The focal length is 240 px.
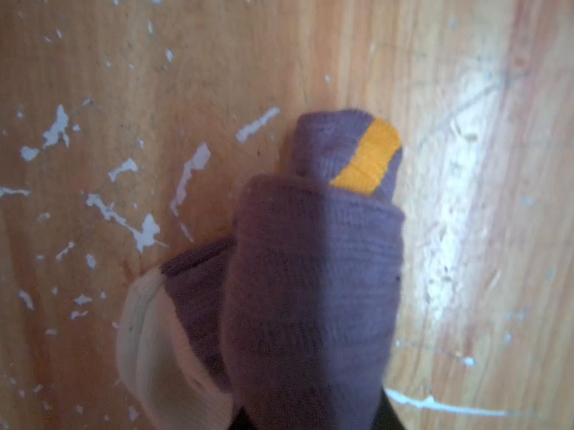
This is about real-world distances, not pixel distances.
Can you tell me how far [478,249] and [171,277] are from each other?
0.12 m

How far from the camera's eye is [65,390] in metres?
0.15

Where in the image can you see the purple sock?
(314,278)

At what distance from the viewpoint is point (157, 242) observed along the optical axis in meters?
0.11

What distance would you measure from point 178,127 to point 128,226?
0.158 ft

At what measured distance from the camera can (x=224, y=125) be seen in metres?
0.09

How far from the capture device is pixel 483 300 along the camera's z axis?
3.22 inches

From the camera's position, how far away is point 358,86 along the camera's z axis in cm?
7.8

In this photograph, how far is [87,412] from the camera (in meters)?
0.15

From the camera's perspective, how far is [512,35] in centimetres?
6.3

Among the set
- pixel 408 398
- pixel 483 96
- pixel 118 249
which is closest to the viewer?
pixel 483 96

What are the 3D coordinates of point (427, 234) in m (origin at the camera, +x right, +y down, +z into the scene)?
(0.051, 0.007, 0.082)

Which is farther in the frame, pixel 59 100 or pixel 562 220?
pixel 59 100

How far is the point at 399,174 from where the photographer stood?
0.263 ft

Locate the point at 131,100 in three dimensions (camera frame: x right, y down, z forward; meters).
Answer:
(-0.060, -0.042, 0.101)

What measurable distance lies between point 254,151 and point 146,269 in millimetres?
72

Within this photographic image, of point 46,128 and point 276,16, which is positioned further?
point 46,128

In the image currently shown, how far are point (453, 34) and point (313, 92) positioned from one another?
46mm
